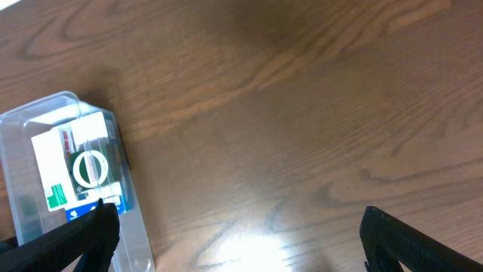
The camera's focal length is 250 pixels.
Q1. Tell me the sideways distance I'd have to cover to line up with the container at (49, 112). No need to be exact.
A1. Left by 30 cm

Q2. If the gripper moves 20 cm in the direction it points, is it still short of the container, or not? Write 1 for yes and 0 for no.
A2. 1

